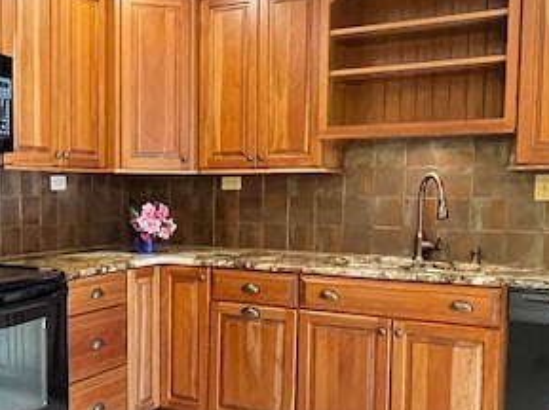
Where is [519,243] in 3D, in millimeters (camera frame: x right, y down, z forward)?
(1092, 187, 3350)

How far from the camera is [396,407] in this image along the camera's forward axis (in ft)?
9.82

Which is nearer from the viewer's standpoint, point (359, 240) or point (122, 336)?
point (122, 336)

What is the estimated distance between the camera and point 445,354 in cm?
292

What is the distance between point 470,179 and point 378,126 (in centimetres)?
51

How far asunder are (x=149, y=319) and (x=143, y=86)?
47.3 inches

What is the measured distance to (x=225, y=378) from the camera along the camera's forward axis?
328 centimetres

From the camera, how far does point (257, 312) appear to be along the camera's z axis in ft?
10.5

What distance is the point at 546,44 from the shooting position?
120 inches

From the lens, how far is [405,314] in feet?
9.72

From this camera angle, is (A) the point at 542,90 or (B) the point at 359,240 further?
(B) the point at 359,240

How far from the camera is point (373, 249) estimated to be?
3603mm

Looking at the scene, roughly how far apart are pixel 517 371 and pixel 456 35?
1.58 m

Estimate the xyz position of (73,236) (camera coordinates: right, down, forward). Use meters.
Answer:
(-1.11, 0.17, 3.61)

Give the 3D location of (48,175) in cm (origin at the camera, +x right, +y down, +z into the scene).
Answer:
(-119, -16, 343)

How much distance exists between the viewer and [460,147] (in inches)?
136

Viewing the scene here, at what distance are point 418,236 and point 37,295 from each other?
6.15 ft

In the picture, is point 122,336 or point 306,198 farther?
point 306,198

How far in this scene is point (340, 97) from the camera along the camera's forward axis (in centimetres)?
357

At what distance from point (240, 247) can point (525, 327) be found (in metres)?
1.58

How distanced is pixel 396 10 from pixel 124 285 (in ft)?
6.22
